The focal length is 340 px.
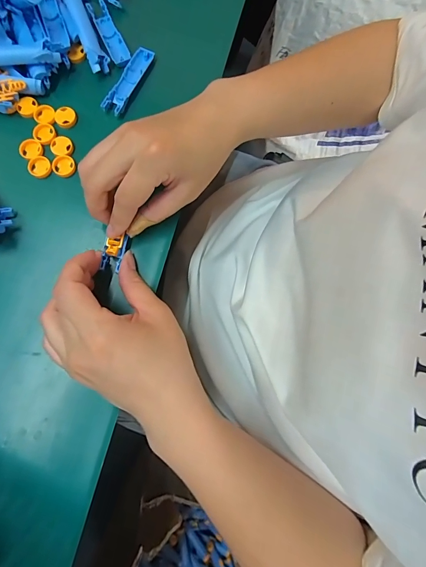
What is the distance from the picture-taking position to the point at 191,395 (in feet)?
0.828

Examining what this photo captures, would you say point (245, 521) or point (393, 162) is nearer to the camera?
point (393, 162)

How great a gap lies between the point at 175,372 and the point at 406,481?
0.134 meters

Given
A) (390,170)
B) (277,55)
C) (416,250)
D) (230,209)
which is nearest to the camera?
(416,250)

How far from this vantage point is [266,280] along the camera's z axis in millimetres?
319

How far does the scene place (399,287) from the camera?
21.9 cm

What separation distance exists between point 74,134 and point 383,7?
0.438m

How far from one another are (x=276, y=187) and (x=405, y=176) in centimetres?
16.7

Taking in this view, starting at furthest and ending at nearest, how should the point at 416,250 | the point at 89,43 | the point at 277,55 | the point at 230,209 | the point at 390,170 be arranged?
the point at 277,55, the point at 230,209, the point at 89,43, the point at 390,170, the point at 416,250

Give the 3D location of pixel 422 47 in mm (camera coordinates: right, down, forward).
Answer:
(164, -190, 258)

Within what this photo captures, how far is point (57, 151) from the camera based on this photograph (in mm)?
275

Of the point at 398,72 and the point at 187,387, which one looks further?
the point at 398,72

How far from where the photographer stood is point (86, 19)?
0.276m

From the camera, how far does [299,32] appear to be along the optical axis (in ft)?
1.605

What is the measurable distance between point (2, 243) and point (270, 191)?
0.904ft

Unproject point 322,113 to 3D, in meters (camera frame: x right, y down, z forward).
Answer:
(0.095, -0.156, 0.292)

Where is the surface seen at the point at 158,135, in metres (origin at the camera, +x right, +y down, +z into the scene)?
(-0.038, -0.103, 0.212)

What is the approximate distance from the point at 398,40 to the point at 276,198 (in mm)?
176

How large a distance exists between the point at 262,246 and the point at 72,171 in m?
0.191

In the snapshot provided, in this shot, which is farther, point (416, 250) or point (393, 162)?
point (393, 162)

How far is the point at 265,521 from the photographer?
281mm

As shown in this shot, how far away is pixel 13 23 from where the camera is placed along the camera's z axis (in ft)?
0.851

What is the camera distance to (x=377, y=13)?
1.383 feet
